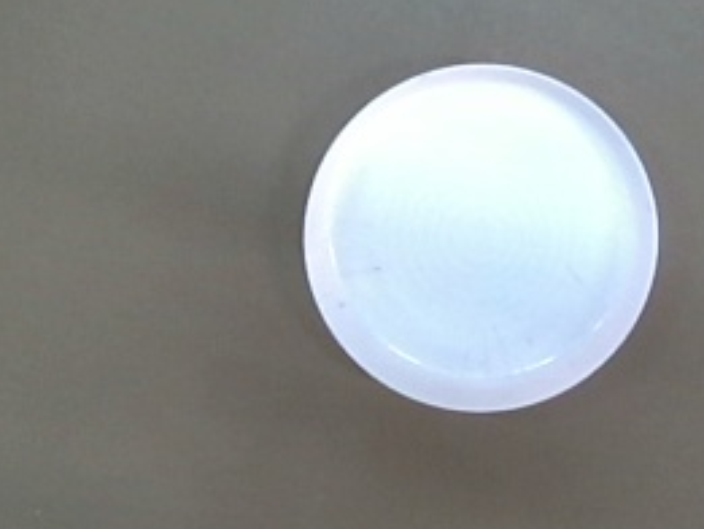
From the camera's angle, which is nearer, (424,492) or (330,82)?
(330,82)

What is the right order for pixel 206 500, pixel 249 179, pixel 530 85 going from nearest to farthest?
pixel 530 85 < pixel 249 179 < pixel 206 500

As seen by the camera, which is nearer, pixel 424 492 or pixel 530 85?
pixel 530 85

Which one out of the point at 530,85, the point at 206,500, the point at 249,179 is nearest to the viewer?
the point at 530,85

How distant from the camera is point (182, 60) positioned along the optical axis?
1.836ft

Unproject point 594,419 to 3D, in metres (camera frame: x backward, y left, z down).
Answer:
(-0.577, -0.136, 0.086)

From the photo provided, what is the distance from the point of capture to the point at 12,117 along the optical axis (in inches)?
22.68

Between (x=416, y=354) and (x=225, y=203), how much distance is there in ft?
0.437

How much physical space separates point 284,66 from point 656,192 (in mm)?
209

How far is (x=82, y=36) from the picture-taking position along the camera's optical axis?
1.846 ft

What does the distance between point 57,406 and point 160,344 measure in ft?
0.238

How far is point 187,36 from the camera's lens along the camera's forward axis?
55.7cm

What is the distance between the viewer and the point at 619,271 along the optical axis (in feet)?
1.803

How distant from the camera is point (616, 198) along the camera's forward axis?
0.543 meters

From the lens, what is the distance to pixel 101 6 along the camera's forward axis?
558 millimetres

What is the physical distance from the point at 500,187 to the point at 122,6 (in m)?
0.221

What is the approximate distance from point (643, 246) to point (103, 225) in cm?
29.2

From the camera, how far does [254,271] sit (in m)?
0.580

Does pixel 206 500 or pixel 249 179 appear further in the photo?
pixel 206 500

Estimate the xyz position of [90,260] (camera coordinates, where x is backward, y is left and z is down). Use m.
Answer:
(-0.589, 0.144, -0.003)

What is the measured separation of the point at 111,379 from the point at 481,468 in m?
0.215

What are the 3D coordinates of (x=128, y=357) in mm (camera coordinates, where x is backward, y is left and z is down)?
(-598, 125, 52)

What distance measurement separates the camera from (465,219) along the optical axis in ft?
1.828
